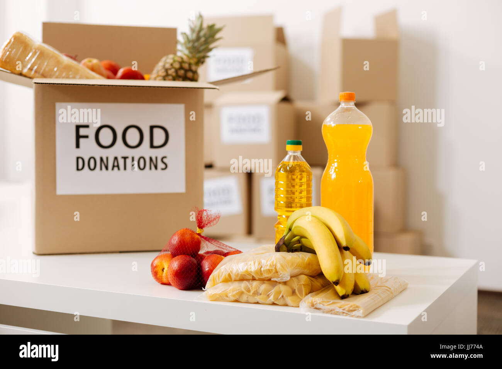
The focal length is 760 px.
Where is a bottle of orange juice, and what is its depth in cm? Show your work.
Pixel: (349, 168)
Edges: (341, 92), (372, 252)
Size in pixels = √((372 - 341)² + (252 - 92)²) = 163 px
True size ≈ 33.2 cm
Distance = focal length · true size / size in pixels = 760 · 33.2 / 163 = 154.8 cm
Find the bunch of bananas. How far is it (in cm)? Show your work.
Pixel: (329, 247)
Edges: (292, 213), (369, 285)
Size in pixels = √((369 - 292)² + (285 - 213)²) = 105 px
True size ≈ 18.8 cm
Distance = focal length · true size / size in pixels = 760 · 18.8 / 105 = 136.1 cm
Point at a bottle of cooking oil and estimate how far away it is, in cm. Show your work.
Pixel: (292, 185)
Edges: (276, 243), (299, 139)
Size in pixels = √((299 - 276)² + (243 - 139)²) = 107 px
True size ≈ 23.1 cm
Distance = focal length · true size / size in pixels = 760 · 23.1 / 107 = 164.1 cm
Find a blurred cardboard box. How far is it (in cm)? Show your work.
Pixel: (377, 142)
Edges: (295, 127), (397, 135)
Size in pixels = √((397 - 295)² + (135 - 127)²) = 102 px
True size ≈ 48.4 cm
Distance = focal length · true size / size in pixels = 760 · 48.4 / 102 = 360.6 cm
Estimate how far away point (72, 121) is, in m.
1.77
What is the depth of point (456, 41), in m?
3.67
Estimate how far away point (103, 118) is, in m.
1.78
